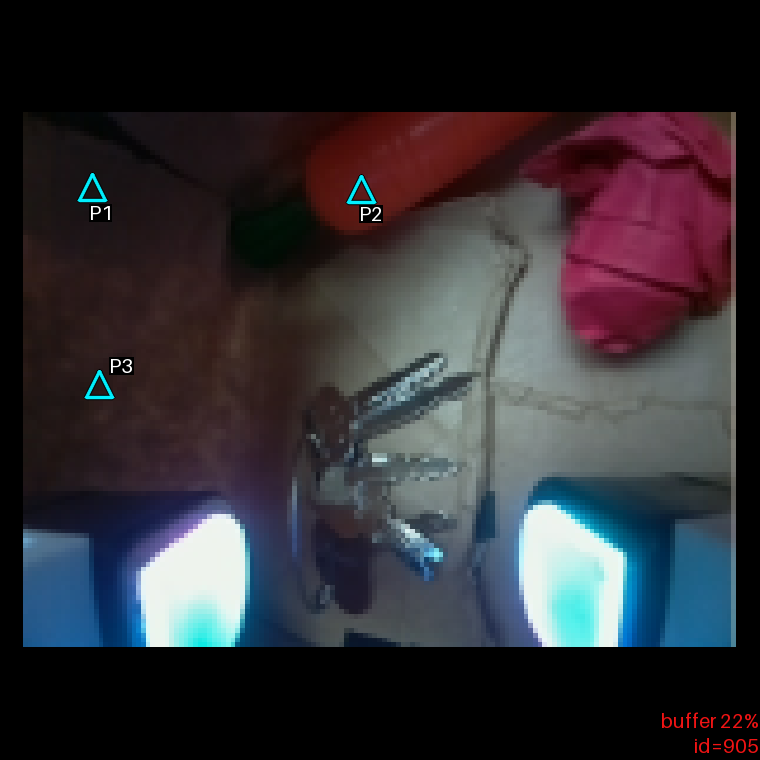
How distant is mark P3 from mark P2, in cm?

9.7

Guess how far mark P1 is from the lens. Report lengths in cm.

8.6

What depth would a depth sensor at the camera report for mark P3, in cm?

10.6

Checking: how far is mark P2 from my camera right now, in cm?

10.6

